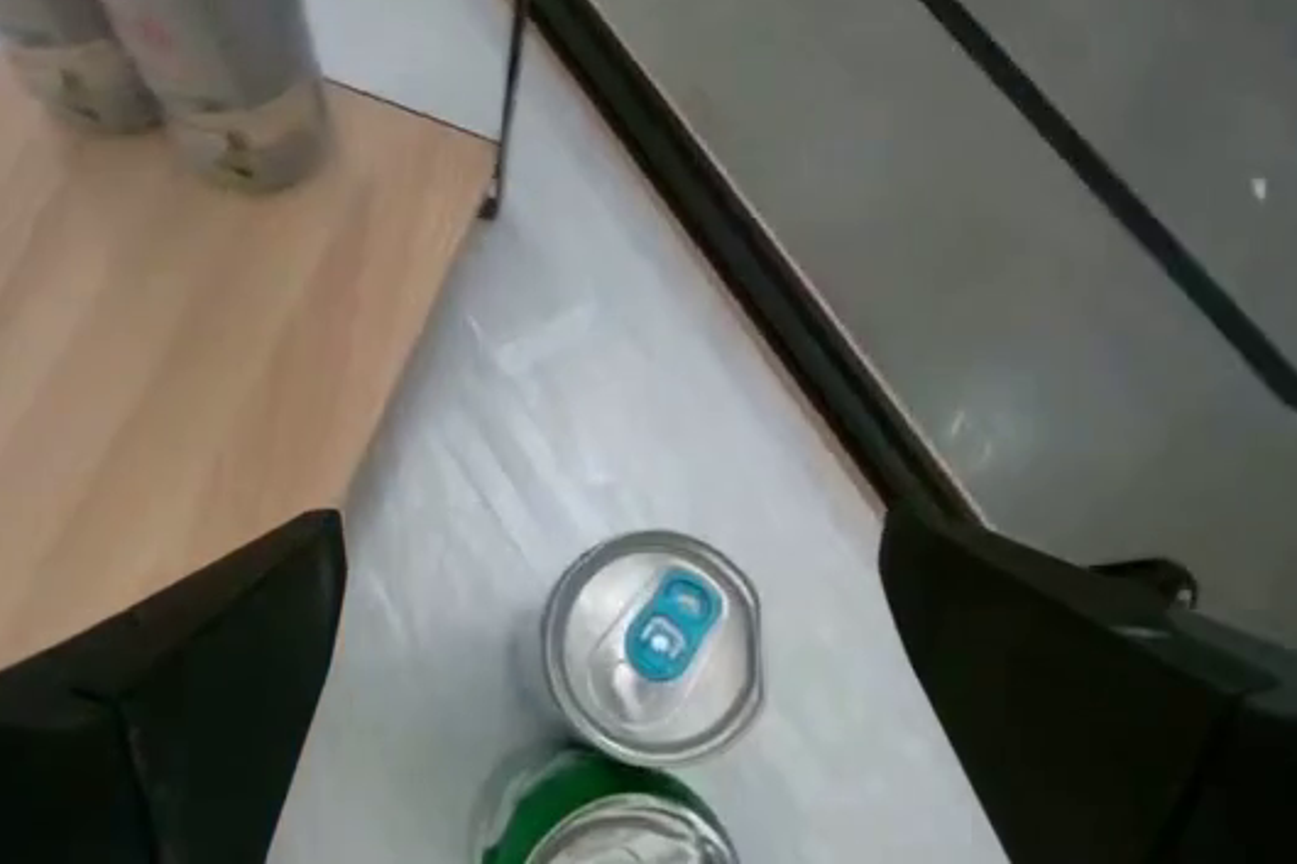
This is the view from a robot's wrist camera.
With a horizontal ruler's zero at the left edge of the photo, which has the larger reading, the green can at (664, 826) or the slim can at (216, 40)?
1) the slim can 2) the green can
2
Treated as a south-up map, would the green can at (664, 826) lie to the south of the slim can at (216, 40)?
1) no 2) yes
1
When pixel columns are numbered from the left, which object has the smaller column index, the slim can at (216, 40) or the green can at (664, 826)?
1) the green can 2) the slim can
2
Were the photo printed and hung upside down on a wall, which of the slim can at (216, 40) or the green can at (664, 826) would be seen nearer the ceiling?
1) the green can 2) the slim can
1
